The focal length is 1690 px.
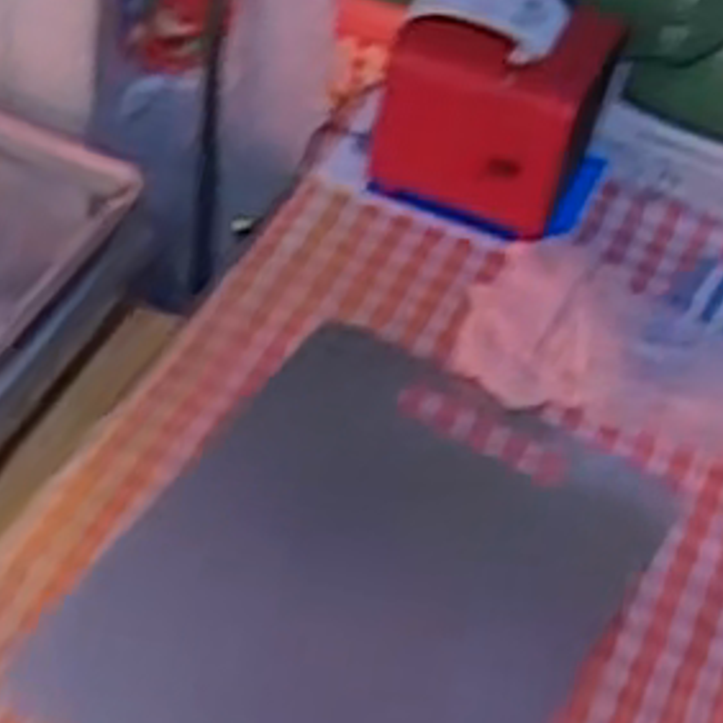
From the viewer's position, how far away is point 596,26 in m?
1.061

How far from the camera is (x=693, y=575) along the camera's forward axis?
92.5 cm

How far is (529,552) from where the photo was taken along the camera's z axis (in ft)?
3.652

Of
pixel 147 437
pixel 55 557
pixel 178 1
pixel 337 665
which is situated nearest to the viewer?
pixel 55 557

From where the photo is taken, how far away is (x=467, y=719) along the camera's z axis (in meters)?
1.131

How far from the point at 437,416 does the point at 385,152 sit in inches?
7.65

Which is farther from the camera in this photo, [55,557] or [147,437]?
[147,437]

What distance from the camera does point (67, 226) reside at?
1.179 metres

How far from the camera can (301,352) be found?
3.321ft

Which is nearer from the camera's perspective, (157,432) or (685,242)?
(157,432)

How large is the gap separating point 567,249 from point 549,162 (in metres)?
0.060

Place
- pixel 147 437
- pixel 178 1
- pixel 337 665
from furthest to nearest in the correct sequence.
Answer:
pixel 178 1 → pixel 337 665 → pixel 147 437

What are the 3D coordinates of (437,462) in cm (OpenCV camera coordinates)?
(4.7, 6.4, 107.0)

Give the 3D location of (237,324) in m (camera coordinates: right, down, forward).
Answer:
(-0.076, -0.023, 1.033)

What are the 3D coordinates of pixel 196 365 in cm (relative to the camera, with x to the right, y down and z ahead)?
(-9.9, 0.2, 100.8)

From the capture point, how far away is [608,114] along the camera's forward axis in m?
1.153

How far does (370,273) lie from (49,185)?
0.819 feet

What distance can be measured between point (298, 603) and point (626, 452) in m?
0.238

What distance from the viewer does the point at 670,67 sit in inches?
43.67

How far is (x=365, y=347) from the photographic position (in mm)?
1020

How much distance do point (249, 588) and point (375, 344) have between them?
0.185 metres

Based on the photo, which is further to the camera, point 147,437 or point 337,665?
point 337,665

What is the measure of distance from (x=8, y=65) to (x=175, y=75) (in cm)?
12.6
